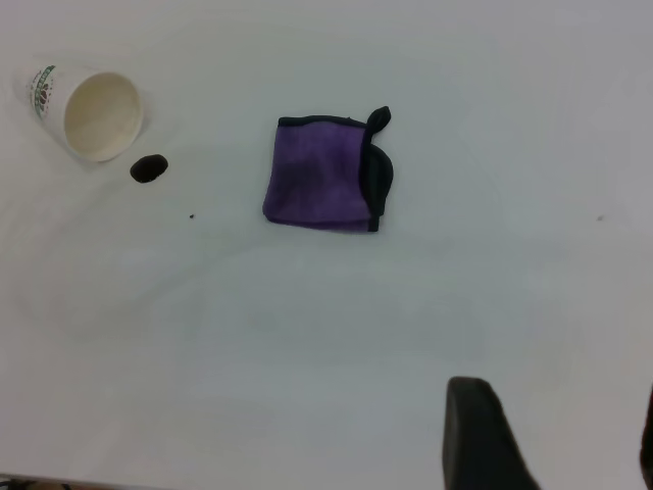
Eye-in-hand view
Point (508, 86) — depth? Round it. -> Roughly 64 centimeters from the viewpoint.
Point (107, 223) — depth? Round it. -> Roughly 58 centimeters from the viewpoint.
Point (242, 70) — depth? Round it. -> Roughly 68 centimeters from the viewpoint.
